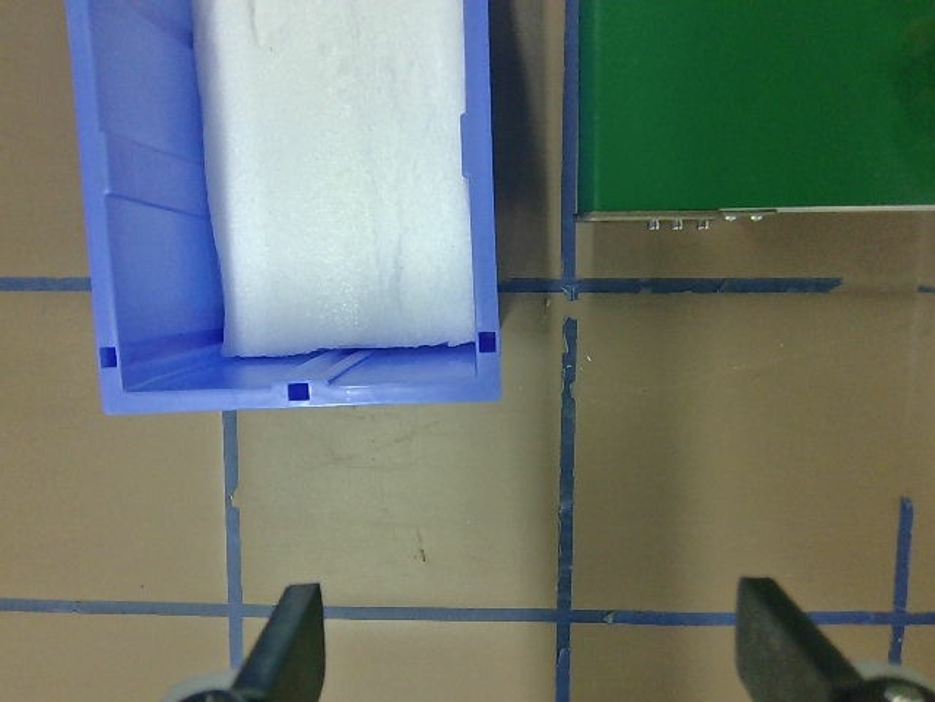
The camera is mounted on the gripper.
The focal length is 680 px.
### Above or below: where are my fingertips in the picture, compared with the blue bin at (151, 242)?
below

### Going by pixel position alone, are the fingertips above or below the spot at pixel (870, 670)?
above

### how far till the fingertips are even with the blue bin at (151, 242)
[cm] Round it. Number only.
22

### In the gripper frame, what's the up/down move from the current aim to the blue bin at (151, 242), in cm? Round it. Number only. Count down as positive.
-9

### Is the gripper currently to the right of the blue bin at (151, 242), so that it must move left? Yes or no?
yes

